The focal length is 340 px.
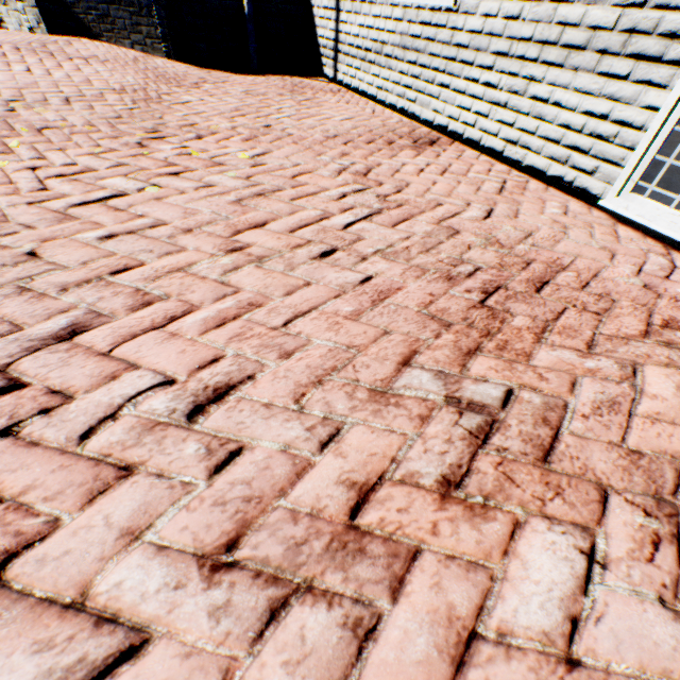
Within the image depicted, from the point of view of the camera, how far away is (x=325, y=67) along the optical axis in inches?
226

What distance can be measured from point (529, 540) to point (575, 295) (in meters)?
1.42

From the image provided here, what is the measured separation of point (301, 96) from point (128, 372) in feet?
15.9

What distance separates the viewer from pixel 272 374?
4.27 feet

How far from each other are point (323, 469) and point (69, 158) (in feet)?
9.78

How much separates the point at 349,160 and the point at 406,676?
10.7 ft

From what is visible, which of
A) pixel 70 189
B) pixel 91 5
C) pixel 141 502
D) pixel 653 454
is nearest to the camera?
pixel 141 502

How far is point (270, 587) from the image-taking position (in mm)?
842

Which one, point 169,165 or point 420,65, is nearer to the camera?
point 169,165

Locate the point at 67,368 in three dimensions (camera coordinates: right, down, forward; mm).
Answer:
(-994, 103, 1240)

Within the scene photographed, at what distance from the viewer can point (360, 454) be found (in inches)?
43.6

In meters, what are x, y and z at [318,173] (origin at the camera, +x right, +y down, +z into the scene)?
(-0.18, -1.34, 2.75)

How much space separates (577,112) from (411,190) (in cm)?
139

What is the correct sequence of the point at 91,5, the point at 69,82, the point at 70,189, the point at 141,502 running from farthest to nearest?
1. the point at 91,5
2. the point at 69,82
3. the point at 70,189
4. the point at 141,502

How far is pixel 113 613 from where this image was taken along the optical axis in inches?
30.8

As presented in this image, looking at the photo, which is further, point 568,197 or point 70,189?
point 568,197

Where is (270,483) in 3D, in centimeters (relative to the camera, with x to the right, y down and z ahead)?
(-21, 43, 102)

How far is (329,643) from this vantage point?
778 mm

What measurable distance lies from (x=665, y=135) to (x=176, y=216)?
3.20 metres

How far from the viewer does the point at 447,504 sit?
1.02 meters

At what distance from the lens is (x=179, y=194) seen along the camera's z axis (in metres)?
2.27

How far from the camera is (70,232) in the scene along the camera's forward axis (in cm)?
185
